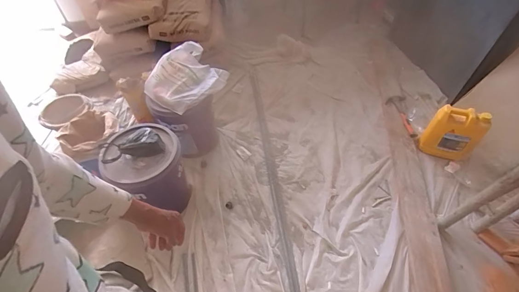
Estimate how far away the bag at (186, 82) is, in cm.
134.9
